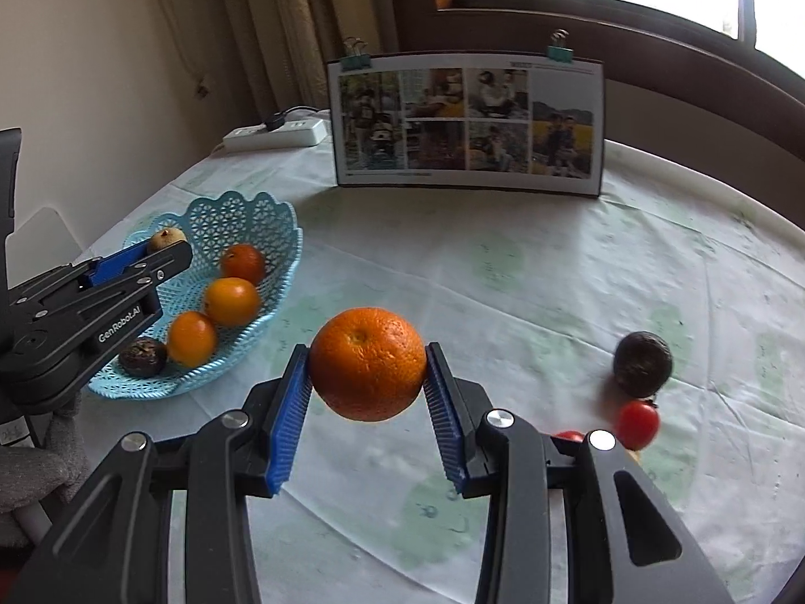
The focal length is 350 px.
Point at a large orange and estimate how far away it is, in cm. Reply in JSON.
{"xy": [369, 361], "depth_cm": 10.1}
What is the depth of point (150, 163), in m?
0.705
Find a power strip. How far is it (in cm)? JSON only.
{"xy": [299, 134], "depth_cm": 49.5}
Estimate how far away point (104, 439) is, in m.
0.186
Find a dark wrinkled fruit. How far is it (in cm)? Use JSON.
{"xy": [643, 359], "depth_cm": 15.1}
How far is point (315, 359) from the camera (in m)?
0.107
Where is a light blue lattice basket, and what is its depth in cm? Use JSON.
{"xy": [227, 221], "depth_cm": 31.3}
